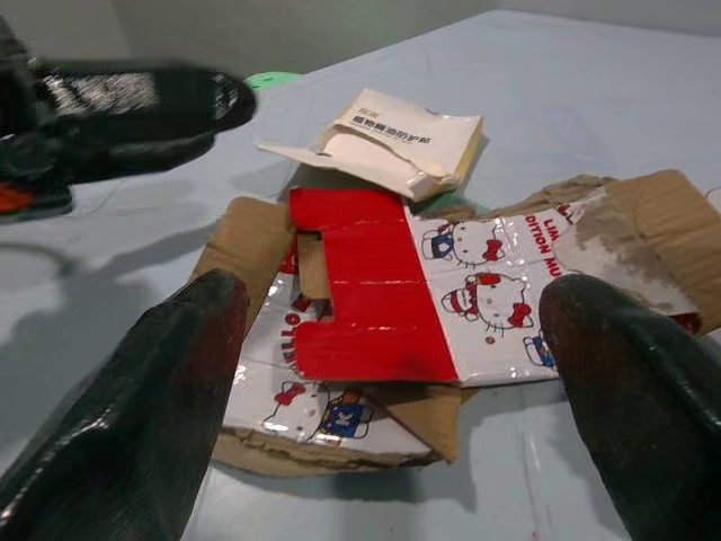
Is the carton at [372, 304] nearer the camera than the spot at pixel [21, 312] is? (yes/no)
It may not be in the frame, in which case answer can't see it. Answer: yes
